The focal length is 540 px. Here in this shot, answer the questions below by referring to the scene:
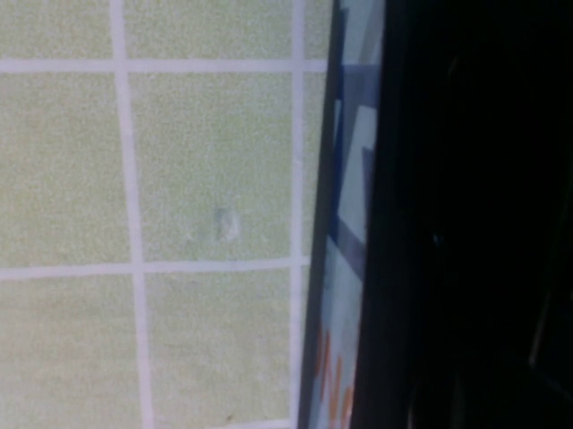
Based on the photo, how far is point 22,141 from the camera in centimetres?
11.9

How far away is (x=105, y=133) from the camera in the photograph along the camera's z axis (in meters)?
0.121

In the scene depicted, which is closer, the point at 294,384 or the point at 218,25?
the point at 218,25

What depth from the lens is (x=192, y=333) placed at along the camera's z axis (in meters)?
0.136

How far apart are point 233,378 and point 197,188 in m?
0.051

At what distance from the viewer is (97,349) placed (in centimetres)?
13.5

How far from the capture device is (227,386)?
142mm

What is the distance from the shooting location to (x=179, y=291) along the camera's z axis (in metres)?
0.133

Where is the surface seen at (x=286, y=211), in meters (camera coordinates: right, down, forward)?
(0.001, -0.004, 0.130)

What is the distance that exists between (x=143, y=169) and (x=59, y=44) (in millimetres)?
31

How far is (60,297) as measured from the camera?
0.130m

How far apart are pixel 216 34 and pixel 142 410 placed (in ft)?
0.310

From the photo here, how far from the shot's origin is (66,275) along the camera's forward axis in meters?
0.129

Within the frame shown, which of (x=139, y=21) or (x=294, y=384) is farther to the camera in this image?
(x=294, y=384)

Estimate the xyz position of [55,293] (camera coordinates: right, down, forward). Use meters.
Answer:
(-0.054, 0.016, 0.130)

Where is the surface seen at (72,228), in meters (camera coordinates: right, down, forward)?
(-0.049, 0.001, 0.126)

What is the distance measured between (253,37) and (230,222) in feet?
0.138

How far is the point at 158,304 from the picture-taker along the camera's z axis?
0.133 meters

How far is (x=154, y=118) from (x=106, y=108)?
10 millimetres

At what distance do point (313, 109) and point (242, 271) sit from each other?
42 mm
